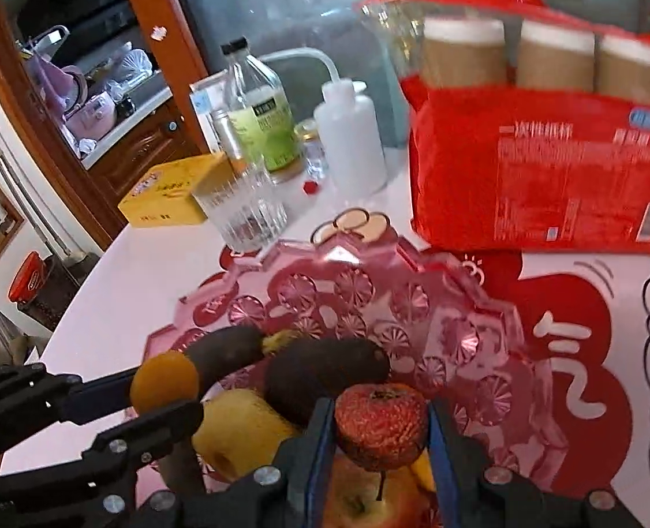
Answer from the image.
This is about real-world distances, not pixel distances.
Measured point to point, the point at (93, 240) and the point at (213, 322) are one hundred seventeen centimetres apart.
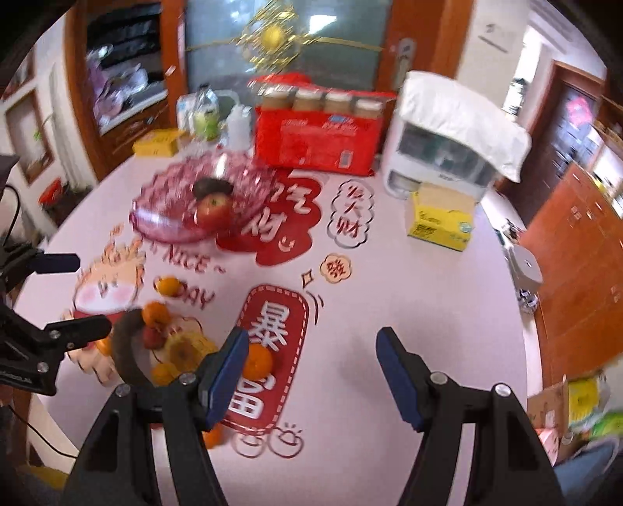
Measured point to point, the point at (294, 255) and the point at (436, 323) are twenty-five centimetres apart.
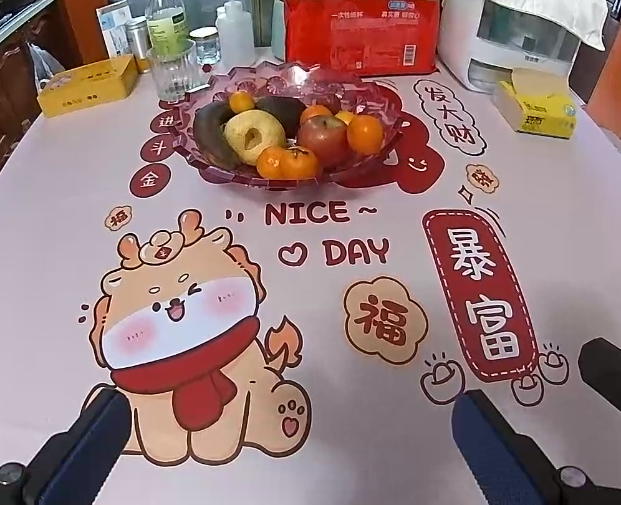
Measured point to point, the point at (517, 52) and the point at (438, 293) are forty-nine centimetres apart.
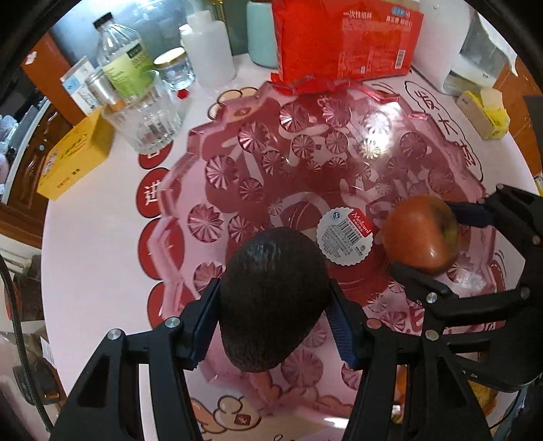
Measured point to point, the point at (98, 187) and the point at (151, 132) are twelve centimetres apart.
